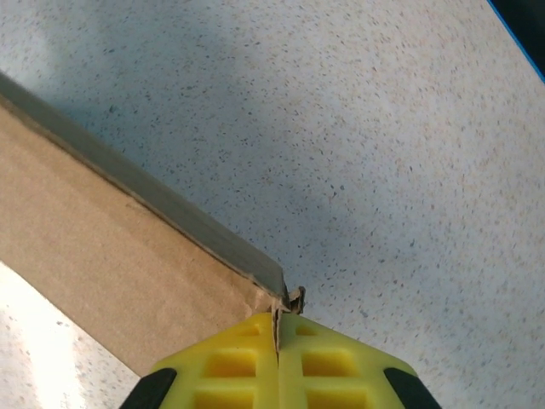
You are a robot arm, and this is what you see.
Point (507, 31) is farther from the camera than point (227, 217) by three inches.
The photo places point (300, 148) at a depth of twelve inches.
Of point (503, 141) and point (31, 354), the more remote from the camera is point (503, 141).
